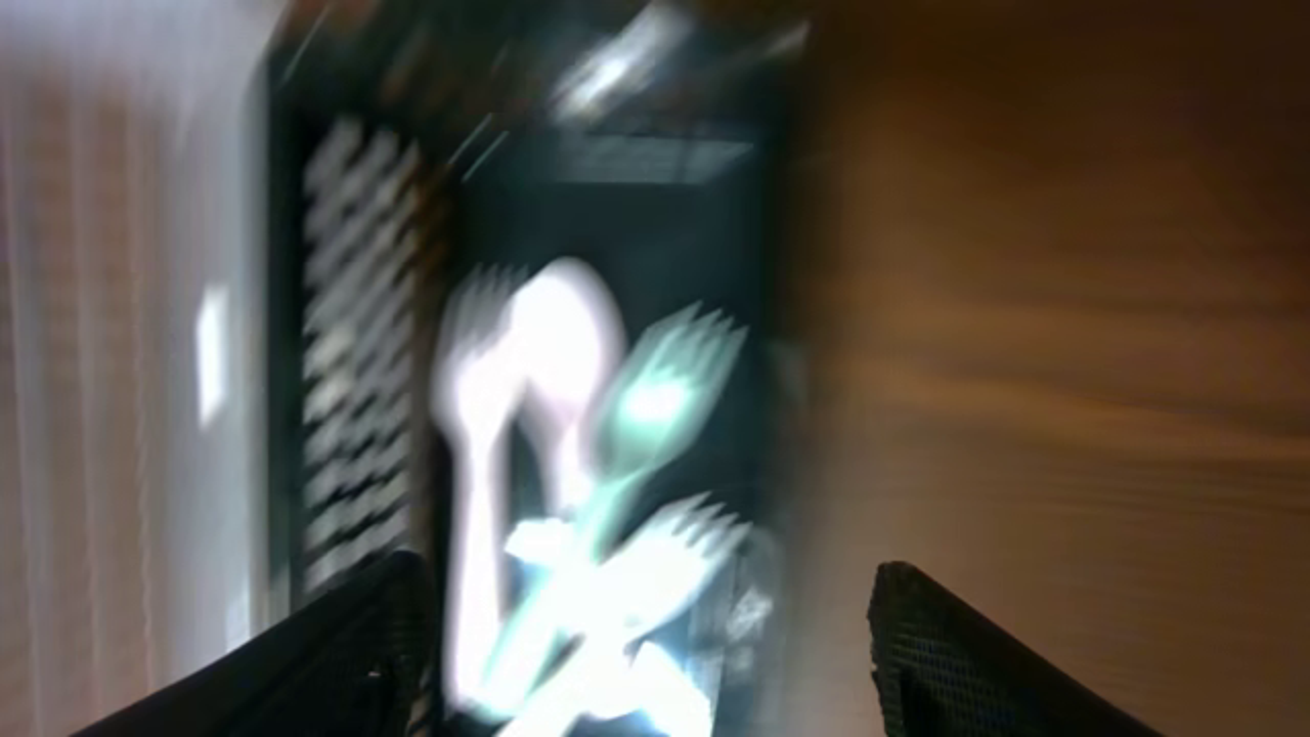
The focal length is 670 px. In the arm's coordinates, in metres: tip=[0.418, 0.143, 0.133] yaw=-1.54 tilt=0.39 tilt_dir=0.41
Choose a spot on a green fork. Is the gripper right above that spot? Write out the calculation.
Green fork: at (656, 412)
Going straight down, the gripper lands at: (711, 437)
Offset right in the picture ~ -0.020 m
Offset up in the picture ~ 0.009 m
Picture right, in the arm's axes = (cos(yaw), sin(yaw)) = (cos(-1.54), sin(-1.54)) = (0.031, -1.000)
Picture up, in the arm's axes = (-sin(yaw), cos(yaw)) = (1.000, 0.031)
Move = offset right * picture right + offset up * picture up = -0.020 * (0.031, -1.000) + 0.009 * (1.000, 0.031) = (0.008, 0.020) m
New position = tip + move = (0.418, 0.143) + (0.008, 0.020) = (0.426, 0.163) m
Distance to move = sqrt(0.008**2 + 0.020**2) = 0.022 m
Lined up (within 0.02 m)? 0.022 >= 0.02, so no
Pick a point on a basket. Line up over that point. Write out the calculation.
Basket: at (338, 369)
Going straight down, the gripper lands at: (711, 437)
Offset right in the picture ~ -0.102 m
Offset up in the picture ~ 0.026 m
Picture right, in the arm's axes = (cos(yaw), sin(yaw)) = (cos(-1.54), sin(-1.54)) = (0.031, -1.000)
Picture up, in the arm's axes = (-sin(yaw), cos(yaw)) = (1.000, 0.031)
Move = offset right * picture right + offset up * picture up = -0.102 * (0.031, -1.000) + 0.026 * (1.000, 0.031) = (0.023, 0.103) m
New position = tip + move = (0.418, 0.143) + (0.023, 0.103) = (0.441, 0.246) m
Distance to move = sqrt(0.023**2 + 0.103**2) = 0.106 m
Lined up already (within 0.02 m)? 0.106 >= 0.02, so no
